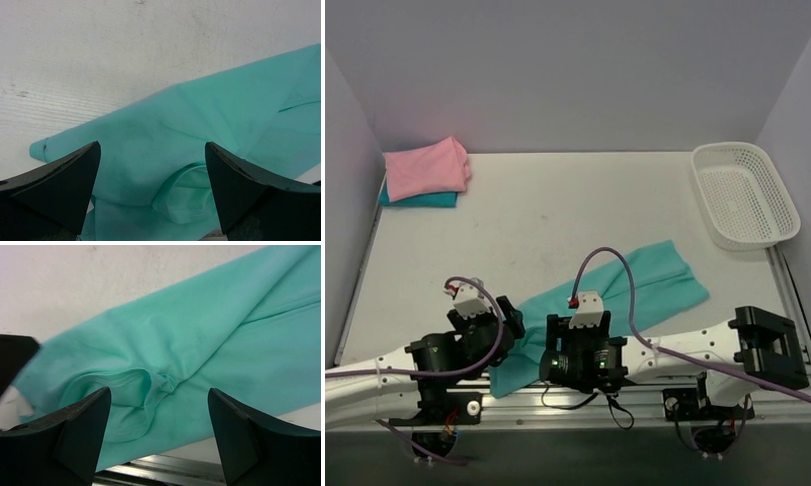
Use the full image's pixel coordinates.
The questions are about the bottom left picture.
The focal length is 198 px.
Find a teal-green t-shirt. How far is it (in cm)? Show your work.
Pixel: (211, 345)
Opposite edges: (156, 291), (204, 439)
Size in pixels = √((204 - 156)² + (439 - 291)²) = 156 px
Actual size ≈ 20.1 cm
Depth = focal length × actual size / size in pixels = 198 × 20.1 / 156 = 25.5 cm
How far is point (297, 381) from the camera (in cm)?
22.4
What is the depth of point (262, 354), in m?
0.24
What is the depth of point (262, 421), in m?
0.08
